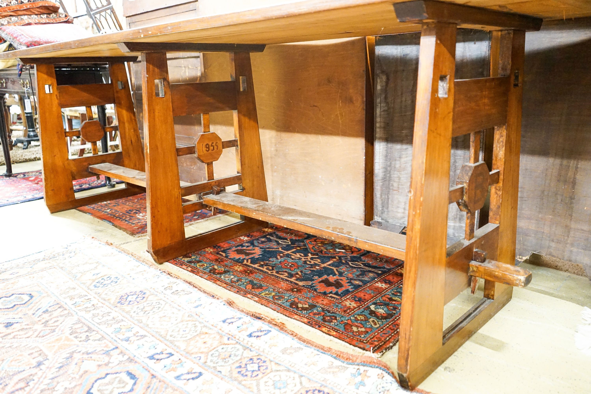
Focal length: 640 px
The camera sees the red patterned rug located at [310, 283] at a depth of 1.7 metres.
The image puts the wooden cross rail located at [380, 239] at a depth of 1.5 metres.
Measured from the camera, the closer of the spot at [247, 137] and the spot at [576, 144] is the spot at [576, 144].
The estimated depth of the spot at [392, 169] from the camera is 1.9 metres.
Looking through the camera, the spot at [432, 230] is about 1.2 metres away.
The distance separating the red patterned rug located at [310, 283] and the wooden cross rail located at [380, 239] is roughly 0.3 metres.
